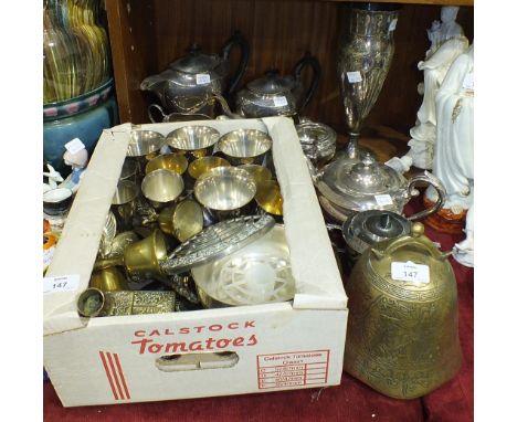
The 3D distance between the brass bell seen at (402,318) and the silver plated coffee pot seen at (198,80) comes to 0.575 m.
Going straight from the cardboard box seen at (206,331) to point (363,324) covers 0.189 m.
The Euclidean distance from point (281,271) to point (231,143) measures 0.240 m.
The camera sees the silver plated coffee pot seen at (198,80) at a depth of 1.165 m.
